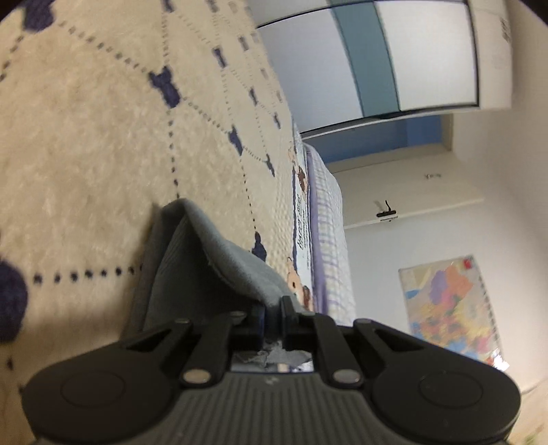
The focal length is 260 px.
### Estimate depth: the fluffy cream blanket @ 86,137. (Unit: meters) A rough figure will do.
0.14 m

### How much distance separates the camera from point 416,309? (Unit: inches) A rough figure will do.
65 in

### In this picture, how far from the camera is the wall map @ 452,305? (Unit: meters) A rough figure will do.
1.54 m

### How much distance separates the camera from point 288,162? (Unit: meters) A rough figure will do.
0.87 m

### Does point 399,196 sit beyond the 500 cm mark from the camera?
no

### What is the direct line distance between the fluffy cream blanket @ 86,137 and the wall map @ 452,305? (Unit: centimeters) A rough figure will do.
213 cm

